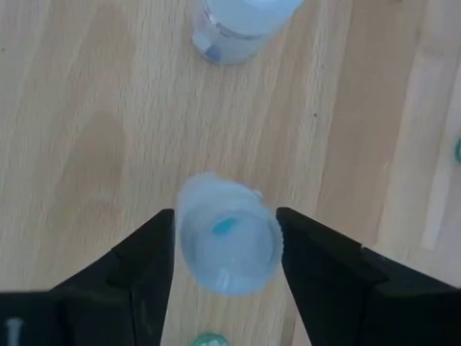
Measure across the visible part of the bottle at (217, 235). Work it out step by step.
Real span ~ 3.0 cm
Endpoints: (180, 245), (276, 220)
Span in the image = sqrt((276 - 180)**2 + (245 - 220)**2) = 99 px
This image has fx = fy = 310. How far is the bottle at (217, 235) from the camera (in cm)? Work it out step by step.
Depth = focal length * real span / span in the image = 310 * 3.0 / 99 = 9.4 cm
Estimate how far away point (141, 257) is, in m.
0.07
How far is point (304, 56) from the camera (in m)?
0.15
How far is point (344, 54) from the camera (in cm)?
19.7
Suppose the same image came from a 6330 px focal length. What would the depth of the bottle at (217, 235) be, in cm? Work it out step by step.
Depth = focal length * real span / span in the image = 6330 * 3.0 / 99 = 191.8 cm
